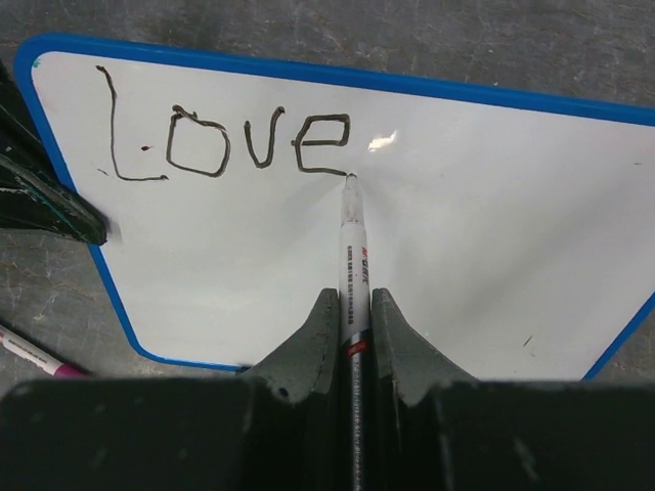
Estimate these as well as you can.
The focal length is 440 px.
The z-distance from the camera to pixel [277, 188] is 19.9 cm.
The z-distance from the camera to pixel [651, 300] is 21.7 cm.
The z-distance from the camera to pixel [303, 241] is 21.9 cm.
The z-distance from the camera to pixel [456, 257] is 21.4 cm.
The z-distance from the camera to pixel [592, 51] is 32.8 cm.
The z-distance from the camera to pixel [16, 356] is 33.5 cm.
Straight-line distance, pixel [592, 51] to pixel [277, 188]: 29.2 cm.
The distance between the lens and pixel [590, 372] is 26.4 cm.
